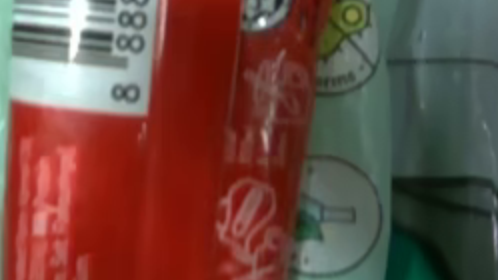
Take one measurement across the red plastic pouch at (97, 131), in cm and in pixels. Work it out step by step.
True size: about 1.9 cm
Opposite edges: (13, 129), (223, 134)
Size in the image = sqrt((223 - 13)^2 + (134 - 129)^2) = 210 px
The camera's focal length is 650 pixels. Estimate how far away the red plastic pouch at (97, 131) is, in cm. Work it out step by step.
Distance from the camera = focal length * true size / size in the image = 650 * 1.9 / 210 = 5.9 cm
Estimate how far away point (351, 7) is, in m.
0.06
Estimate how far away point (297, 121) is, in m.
0.06
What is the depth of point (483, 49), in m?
0.08
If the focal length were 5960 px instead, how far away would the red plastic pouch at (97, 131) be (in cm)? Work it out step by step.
Distance from the camera = focal length * true size / size in the image = 5960 * 1.9 / 210 = 53.9 cm
